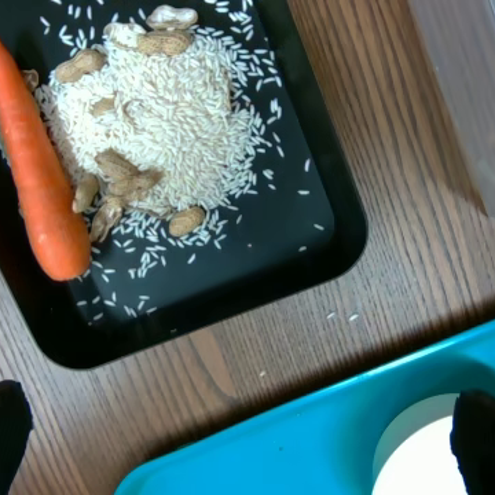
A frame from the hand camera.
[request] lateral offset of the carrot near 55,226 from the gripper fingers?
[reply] Left by 99 mm
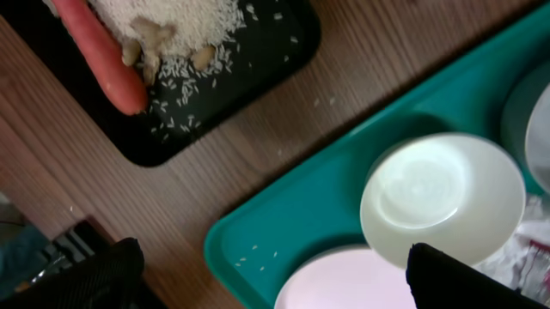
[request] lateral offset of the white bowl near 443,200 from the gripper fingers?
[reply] Right by 156 mm
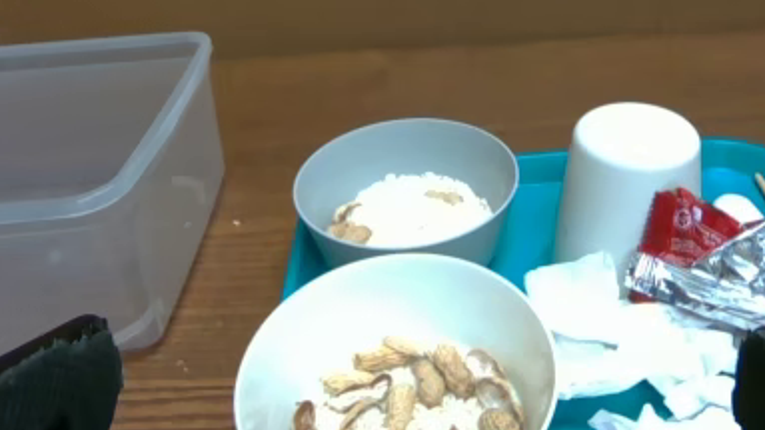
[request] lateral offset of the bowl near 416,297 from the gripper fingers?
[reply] Left by 5 mm
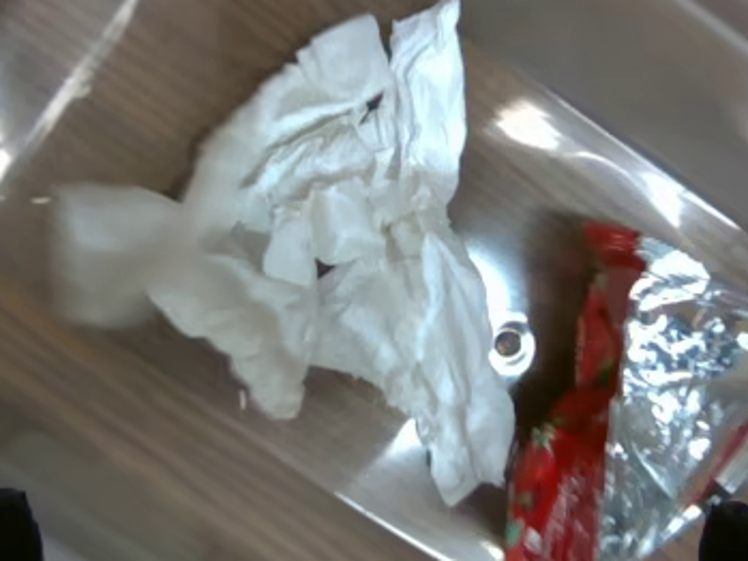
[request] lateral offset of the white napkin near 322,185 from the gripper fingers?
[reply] Left by 14 mm
